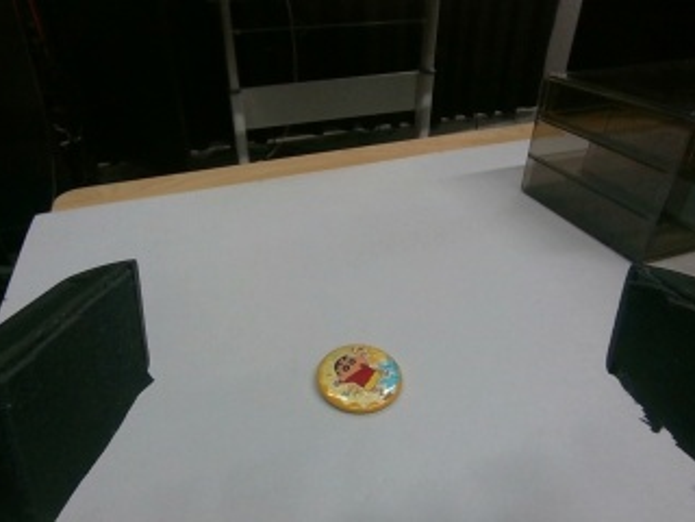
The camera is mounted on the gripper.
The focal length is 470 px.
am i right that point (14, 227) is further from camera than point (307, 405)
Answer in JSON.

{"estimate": true}

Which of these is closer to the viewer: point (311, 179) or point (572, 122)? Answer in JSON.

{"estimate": "point (572, 122)"}

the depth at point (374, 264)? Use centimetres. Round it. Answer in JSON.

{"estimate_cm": 34}

